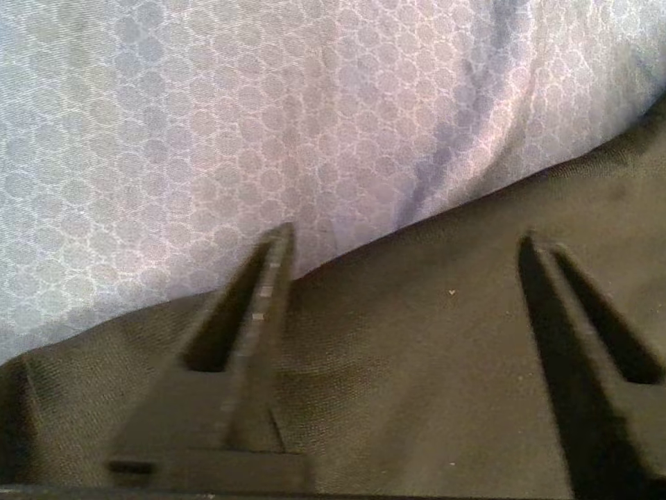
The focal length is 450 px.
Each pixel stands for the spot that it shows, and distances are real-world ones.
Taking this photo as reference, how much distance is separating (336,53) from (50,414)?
5.02 inches

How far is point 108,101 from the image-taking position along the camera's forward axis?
12.5 cm

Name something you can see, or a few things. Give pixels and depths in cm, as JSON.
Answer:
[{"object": "sheet", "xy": [170, 139], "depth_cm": 12.9}]

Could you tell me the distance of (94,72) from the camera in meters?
0.12

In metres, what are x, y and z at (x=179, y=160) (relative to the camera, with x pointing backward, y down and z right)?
(-0.130, -0.025, -0.043)

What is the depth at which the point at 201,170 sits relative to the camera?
0.432 ft

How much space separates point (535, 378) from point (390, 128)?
10.4cm

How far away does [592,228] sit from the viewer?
0.496 ft

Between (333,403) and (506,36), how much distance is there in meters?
0.13

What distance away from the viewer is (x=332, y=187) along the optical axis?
14.0 cm

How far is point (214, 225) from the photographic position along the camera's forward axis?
0.440 feet

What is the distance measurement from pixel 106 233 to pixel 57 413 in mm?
49

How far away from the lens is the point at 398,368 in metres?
0.14

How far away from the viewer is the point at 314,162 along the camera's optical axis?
0.14 meters

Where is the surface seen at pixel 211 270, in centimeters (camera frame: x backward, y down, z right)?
(-13.5, 0.6, -3.5)
